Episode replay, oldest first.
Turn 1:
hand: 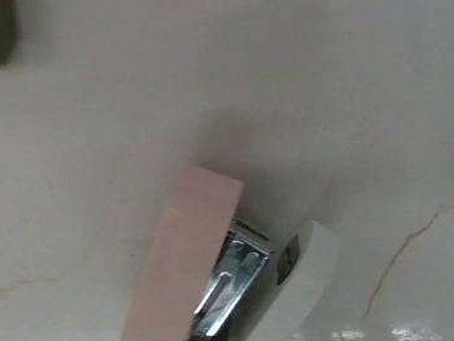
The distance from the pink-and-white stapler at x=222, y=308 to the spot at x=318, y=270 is 2.5 centimeters.
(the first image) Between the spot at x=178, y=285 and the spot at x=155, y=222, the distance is 2.6 centimeters.
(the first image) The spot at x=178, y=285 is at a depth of 12.0 centimeters.
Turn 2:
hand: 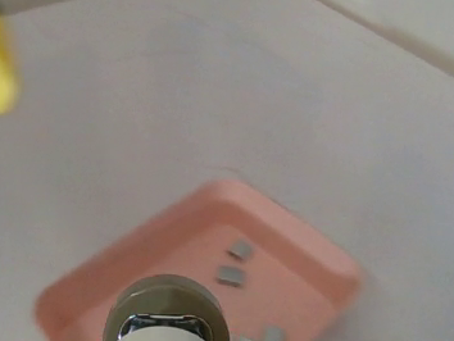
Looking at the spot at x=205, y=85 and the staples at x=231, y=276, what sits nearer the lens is the staples at x=231, y=276.
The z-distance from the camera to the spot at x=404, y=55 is 62.9 centimeters.
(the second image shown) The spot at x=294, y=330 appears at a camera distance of 33.8 centimeters.
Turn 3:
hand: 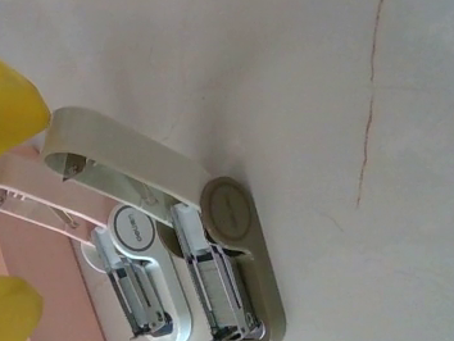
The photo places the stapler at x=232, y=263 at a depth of 17.9 centimeters.
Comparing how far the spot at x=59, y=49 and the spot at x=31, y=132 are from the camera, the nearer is the spot at x=31, y=132.
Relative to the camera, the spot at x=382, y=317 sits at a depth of 15.9 centimeters.
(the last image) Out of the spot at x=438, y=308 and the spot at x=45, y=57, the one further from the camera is the spot at x=45, y=57.
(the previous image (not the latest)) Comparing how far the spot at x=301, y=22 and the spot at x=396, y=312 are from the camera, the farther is the spot at x=301, y=22.
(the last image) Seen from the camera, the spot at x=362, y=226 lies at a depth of 16.1 centimeters.
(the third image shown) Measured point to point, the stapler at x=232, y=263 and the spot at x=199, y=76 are 7.3 centimeters apart.
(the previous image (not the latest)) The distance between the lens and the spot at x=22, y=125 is 48.2 centimeters.
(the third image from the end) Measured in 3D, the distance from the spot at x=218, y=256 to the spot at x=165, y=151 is 3.3 centimeters.
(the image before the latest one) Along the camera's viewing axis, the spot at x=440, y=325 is 35.3 centimeters out.
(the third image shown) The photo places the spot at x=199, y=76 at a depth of 19.8 centimeters.
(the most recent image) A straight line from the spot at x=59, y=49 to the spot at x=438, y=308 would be 21.1 centimeters long.
